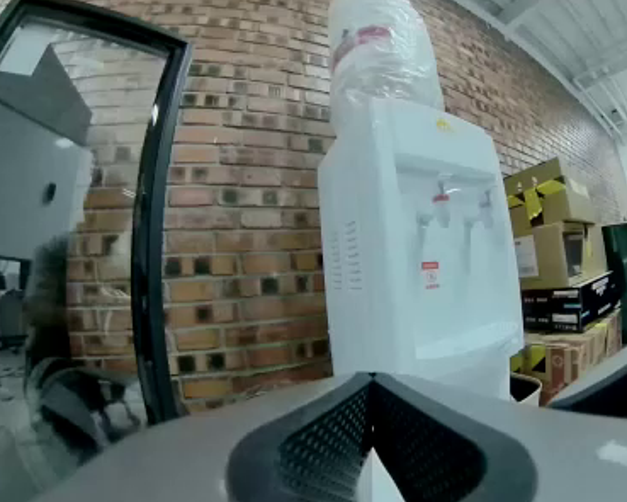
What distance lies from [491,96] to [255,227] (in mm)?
1502

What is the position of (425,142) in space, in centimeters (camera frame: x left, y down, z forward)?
(-16.7, -17.0, 34.8)

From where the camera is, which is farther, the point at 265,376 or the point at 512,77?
the point at 512,77

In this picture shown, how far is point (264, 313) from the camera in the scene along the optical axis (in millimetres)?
661

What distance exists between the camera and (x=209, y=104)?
2.272 ft

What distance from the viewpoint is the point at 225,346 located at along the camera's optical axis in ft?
2.053

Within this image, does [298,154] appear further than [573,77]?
No

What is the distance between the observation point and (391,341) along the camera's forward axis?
0.303 m

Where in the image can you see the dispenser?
[412,257]

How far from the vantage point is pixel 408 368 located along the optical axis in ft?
0.956

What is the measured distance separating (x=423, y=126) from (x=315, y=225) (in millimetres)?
428

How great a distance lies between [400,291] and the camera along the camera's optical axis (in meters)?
0.304

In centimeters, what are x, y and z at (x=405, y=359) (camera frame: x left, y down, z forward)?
(-11.1, 13.9, 29.2)

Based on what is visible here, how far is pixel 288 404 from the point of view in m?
0.080

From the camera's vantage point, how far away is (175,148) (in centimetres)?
65.5

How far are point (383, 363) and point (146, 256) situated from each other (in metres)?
0.361

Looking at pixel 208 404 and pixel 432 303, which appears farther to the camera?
pixel 208 404

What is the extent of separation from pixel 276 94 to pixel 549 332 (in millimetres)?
1224
